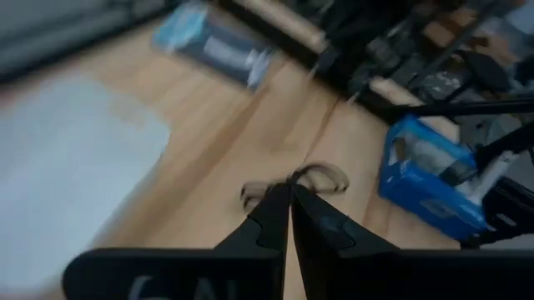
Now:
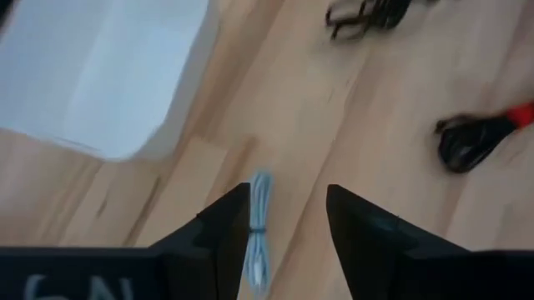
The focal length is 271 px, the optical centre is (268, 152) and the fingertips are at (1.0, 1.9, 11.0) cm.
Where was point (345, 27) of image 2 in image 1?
[253, 199]
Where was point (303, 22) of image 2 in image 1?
[223, 190]
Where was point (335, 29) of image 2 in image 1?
[246, 200]
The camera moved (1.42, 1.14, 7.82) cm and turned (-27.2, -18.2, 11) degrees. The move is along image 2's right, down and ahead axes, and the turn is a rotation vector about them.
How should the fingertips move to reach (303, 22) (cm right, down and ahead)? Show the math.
Same point in image 1: (223, 190)
Lens distortion: small
Corrected for the turn = (223, 190) rotated by (27.2, 18.2, -11) degrees = (306, 57)
Disparity in y = 57 - 22 = 35 px
Pixels from centre = 57 - 152 = -95 px
Depth = (focal length * move down - pixels from centre * move ahead) / disparity = (271 * 1.14 - (-95) * 7.82) / 35 = (308.94 - (-742.9)) / 35 = 1051.84 / 35 = 30.1 cm
Right of the camera = (x - centre x) * depth / focal length = (303 - 268) * 30.1 / 271 = 3.9 cm
Down from the camera = (y - centre y) * depth / focal length = (22 - 152) * 30.1 / 271 = -14.4 cm
Offset = (right, down, depth) - fingertips = (3.9, -14.4, 30.1) - (1.0, 1.9, 11.0) = (2.9, -16.3, 19.1) cm
Between the fingers? no
